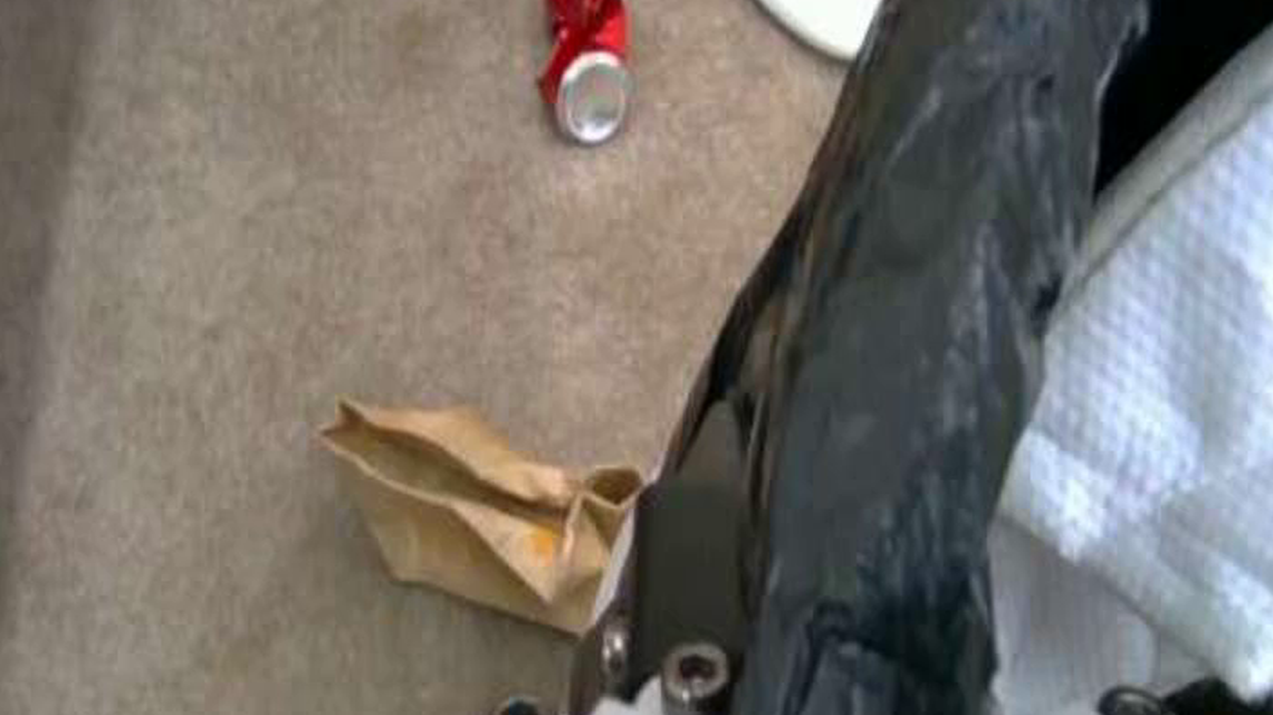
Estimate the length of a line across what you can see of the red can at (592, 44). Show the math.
Physical span ≈ 5.3 cm
Endpoints: (555, 44), (627, 44)
Span in the image = 627 − 555 = 72 px
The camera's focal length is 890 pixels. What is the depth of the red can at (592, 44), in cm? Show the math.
Depth = focal length × physical span / span in the image = 890 × 5.3 / 72 = 65.5 cm
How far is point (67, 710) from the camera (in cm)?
47.3
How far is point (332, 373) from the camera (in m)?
0.560
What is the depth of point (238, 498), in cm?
52.4
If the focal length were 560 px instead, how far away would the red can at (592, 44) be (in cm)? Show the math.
Depth = focal length × physical span / span in the image = 560 × 5.3 / 72 = 41.2 cm
